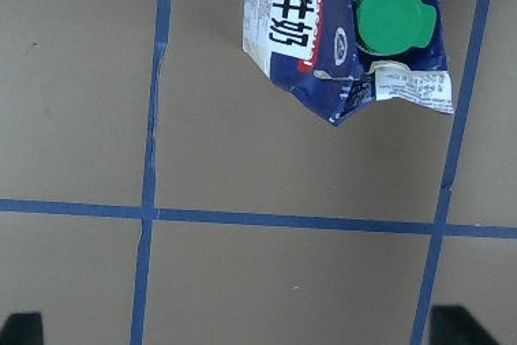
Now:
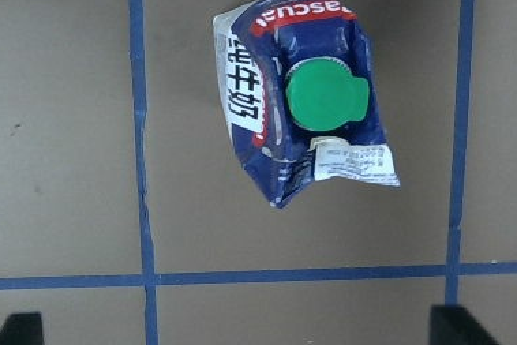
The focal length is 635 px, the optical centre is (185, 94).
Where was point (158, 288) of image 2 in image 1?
[156, 223]
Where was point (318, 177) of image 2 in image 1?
[379, 97]
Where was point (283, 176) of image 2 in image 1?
[345, 93]
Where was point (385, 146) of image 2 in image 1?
[446, 73]
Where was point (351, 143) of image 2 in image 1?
[411, 69]
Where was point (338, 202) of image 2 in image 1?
[343, 152]
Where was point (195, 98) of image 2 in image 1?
[217, 36]
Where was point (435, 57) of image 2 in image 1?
[452, 22]
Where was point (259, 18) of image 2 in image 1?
out of view
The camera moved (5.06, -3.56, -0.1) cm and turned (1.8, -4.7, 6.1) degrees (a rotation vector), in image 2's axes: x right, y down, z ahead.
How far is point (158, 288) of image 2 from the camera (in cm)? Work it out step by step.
Same point in image 1: (156, 223)
Lens distortion: small
Corrected for the turn = (156, 223) rotated by (-1.8, 4.7, -6.1) degrees = (223, 244)
Disparity in x = 223 − 158 = 65 px
Pixels from centre = 223 − 185 = 38 px
Depth = (focal length × move right − pixels from centre × move ahead) ÷ disparity = (635 × 5.06 − 38 × (-0.1)) ÷ 65 = (3213.1 − (-3.8)) ÷ 65 = 3216.9 ÷ 65 = 49.5 cm
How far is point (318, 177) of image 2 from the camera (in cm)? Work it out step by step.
Same point in image 1: (379, 97)
Lens distortion: small
Corrected for the turn = (379, 97) rotated by (-1.8, 4.7, -6.1) degrees = (438, 93)
Disparity in x = 438 − 318 = 120 px
Pixels from centre = 438 − 185 = 253 px
Depth = (focal length × move right − pixels from centre × move ahead) ÷ disparity = (635 × 5.06 − 253 × (-0.1)) ÷ 120 = (3213.1 − (-25.3)) ÷ 120 = 3238.4 ÷ 120 = 27.0 cm
